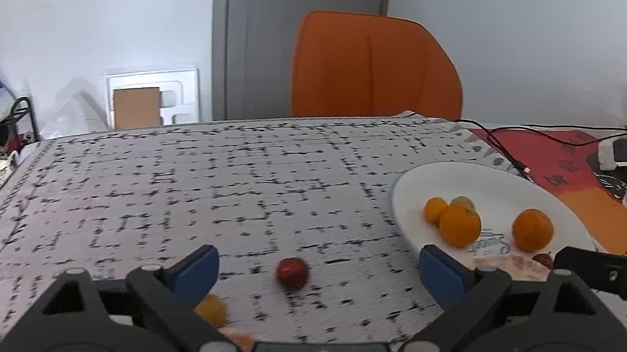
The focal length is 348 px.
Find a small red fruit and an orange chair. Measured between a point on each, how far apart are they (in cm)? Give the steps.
Small red fruit: pixel (292, 274), depth: about 23.0 cm
Orange chair: pixel (371, 66), depth: about 82.8 cm
Difference in the image plane: about 35.4 cm
Depth difference = 82.8 - 23.0 = 59.8 cm
Total distance = sqrt(difference in the image plane^2 + depth difference^2) = sqrt(35.4^2 + 59.8^2) = 69.5 cm
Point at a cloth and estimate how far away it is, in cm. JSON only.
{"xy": [184, 191], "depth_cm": 32.9}
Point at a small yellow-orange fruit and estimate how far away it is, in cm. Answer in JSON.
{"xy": [212, 310], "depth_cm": 19.4}
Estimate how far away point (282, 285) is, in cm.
23.5
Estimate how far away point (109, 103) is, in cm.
144.3
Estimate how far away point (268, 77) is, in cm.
169.2
